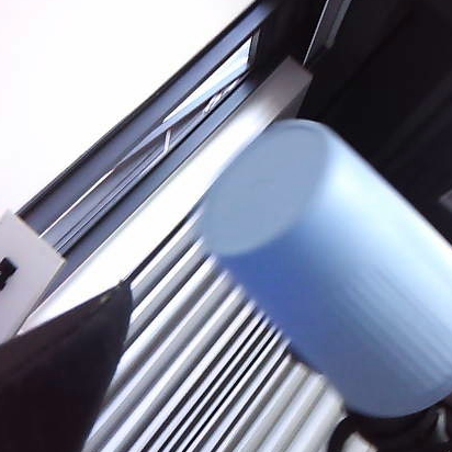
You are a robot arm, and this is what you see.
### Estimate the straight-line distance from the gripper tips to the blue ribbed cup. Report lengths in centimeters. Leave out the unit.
3.7

